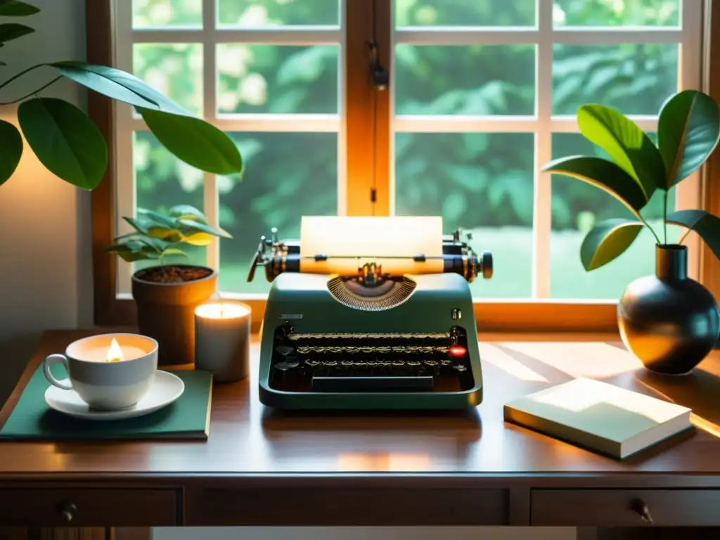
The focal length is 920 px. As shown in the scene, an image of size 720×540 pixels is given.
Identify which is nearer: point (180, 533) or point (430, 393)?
point (430, 393)

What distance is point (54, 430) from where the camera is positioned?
53.4 inches

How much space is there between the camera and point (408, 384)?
145cm

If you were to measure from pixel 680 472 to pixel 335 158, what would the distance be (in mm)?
1071

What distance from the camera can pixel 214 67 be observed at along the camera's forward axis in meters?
1.97

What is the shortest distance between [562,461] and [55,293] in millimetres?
1145

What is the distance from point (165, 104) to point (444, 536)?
1.36 meters

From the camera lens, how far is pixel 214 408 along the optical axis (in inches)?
58.3

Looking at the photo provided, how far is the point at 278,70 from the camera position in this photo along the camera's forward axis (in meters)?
2.03

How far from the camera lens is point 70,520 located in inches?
49.8

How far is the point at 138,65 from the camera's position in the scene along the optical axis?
200 cm

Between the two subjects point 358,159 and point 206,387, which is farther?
point 358,159

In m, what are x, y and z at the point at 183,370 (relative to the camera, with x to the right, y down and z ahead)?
(-0.32, 0.18, 1.64)

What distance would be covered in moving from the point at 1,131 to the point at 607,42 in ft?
4.11

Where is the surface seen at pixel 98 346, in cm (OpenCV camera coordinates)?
(-43, 13, 150)

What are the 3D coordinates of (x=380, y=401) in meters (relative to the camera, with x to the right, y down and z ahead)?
(0.03, 0.21, 1.43)

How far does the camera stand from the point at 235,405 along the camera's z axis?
149 centimetres

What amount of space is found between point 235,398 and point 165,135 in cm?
45

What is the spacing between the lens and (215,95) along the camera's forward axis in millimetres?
1984

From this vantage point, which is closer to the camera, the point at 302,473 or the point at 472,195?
the point at 302,473

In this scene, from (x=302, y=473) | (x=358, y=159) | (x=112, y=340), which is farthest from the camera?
(x=358, y=159)

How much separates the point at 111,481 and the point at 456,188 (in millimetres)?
1147

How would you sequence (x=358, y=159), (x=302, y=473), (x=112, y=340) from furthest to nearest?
(x=358, y=159)
(x=112, y=340)
(x=302, y=473)
